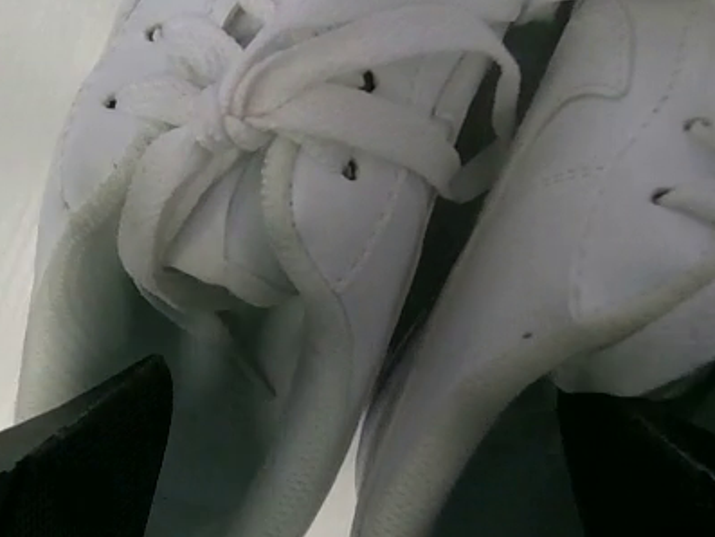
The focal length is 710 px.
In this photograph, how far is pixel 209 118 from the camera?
0.347 feet

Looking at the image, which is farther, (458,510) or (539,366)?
(458,510)

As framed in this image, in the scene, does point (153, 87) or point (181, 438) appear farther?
point (181, 438)

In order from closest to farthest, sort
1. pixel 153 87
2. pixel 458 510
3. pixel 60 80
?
pixel 153 87 < pixel 458 510 < pixel 60 80

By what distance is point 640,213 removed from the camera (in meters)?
0.10

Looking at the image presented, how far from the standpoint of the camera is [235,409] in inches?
5.82

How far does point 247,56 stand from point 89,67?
0.13 meters

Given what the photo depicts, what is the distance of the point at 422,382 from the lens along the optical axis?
12.6cm

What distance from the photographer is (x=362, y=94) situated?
0.11 meters

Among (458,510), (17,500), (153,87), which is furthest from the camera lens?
(458,510)

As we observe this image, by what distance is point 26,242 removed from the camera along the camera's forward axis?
0.752 ft

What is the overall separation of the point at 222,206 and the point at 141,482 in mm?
57

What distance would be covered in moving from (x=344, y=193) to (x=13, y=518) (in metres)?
0.06

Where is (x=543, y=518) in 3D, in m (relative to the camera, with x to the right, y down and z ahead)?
(0.038, 0.051, 0.142)

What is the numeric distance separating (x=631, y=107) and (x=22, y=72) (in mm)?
185

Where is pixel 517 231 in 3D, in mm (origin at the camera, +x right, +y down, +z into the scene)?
(26, -6, 113)

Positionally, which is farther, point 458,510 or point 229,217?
point 458,510

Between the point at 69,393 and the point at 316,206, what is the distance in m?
0.06

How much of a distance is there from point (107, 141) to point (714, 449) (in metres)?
0.10

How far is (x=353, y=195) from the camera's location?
0.367ft

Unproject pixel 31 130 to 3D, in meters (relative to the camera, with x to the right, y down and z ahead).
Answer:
(-0.101, -0.043, 0.222)

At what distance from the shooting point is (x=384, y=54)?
0.11m

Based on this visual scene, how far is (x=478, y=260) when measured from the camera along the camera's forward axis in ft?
0.40
